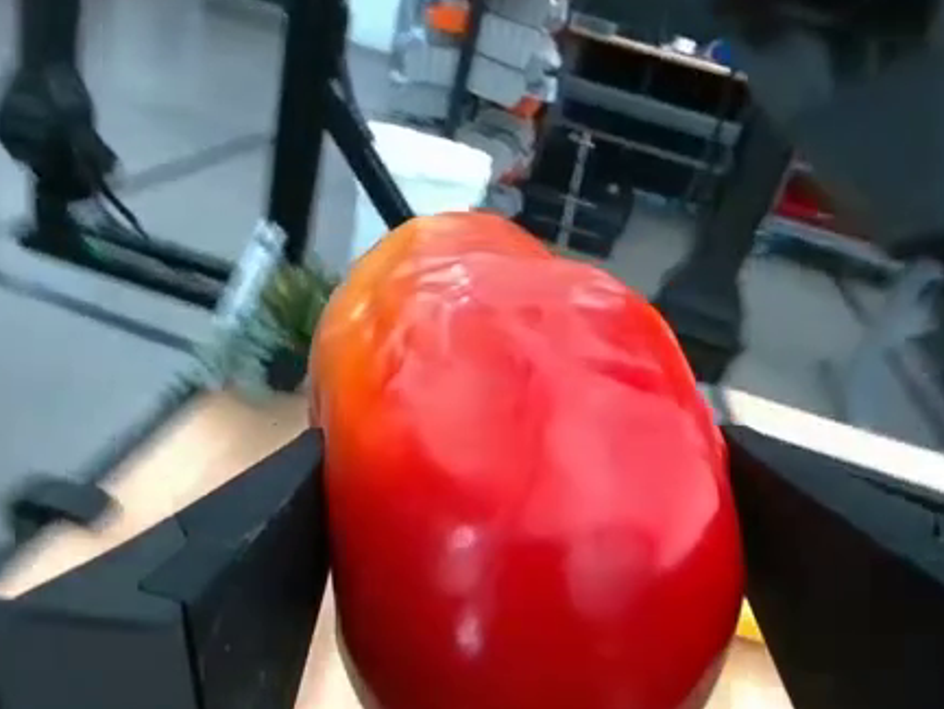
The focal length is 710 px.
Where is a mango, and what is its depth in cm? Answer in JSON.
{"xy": [522, 472], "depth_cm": 7.3}
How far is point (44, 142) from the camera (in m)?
0.625
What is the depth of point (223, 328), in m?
0.575
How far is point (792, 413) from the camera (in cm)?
74.8
